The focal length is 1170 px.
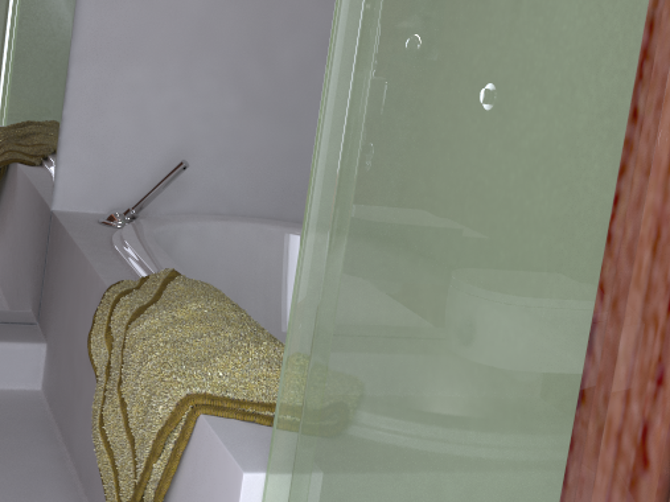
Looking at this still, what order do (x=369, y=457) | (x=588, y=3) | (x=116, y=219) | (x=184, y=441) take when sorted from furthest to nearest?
(x=116, y=219) > (x=184, y=441) > (x=369, y=457) > (x=588, y=3)

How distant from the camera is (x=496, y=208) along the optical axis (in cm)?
118

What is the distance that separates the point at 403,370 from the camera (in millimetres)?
1347

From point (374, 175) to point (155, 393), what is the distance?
72 cm

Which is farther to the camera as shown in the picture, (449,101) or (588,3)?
(449,101)

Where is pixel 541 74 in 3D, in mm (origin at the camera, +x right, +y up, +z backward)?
(198, 169, -1116)

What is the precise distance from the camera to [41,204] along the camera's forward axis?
3195mm

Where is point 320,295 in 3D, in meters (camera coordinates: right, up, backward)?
(-0.02, -0.06, -1.59)

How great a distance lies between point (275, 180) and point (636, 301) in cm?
273

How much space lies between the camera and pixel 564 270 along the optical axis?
1065mm

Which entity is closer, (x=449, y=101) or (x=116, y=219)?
(x=449, y=101)

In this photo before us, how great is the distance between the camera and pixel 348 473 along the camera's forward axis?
1470 millimetres

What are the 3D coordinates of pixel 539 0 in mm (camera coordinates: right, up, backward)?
(199, 243, -1124)

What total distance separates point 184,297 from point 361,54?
36.2 inches

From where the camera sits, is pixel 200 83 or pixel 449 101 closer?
pixel 449 101

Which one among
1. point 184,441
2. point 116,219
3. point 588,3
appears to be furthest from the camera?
point 116,219

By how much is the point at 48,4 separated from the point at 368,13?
181cm

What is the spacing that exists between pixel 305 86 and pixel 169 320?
1405 millimetres

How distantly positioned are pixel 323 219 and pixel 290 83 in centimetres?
189

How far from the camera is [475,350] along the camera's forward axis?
1.20 m

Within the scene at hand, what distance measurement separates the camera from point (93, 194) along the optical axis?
327cm

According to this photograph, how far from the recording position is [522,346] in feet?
3.69

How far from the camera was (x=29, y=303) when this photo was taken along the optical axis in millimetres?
3250
